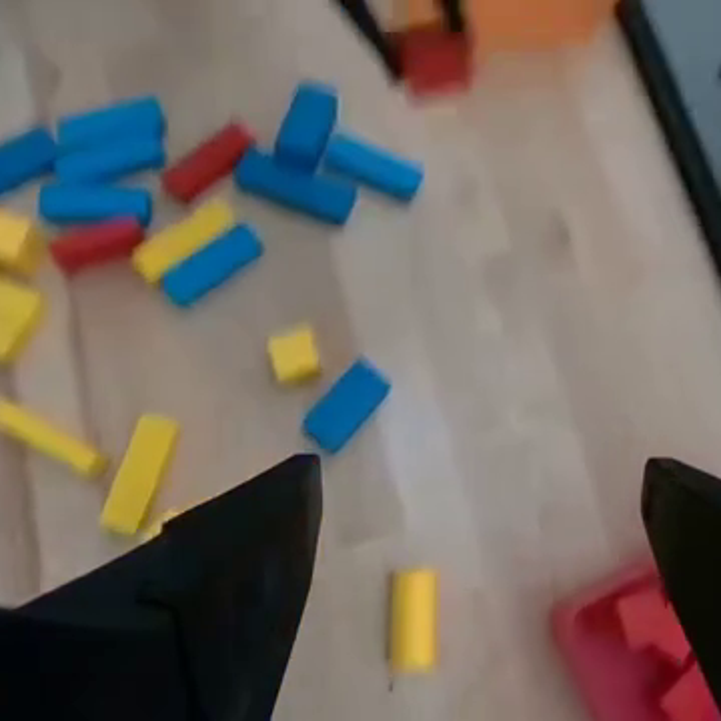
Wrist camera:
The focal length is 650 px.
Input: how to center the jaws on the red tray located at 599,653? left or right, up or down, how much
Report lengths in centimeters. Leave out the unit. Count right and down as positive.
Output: (10.6, 28.0)
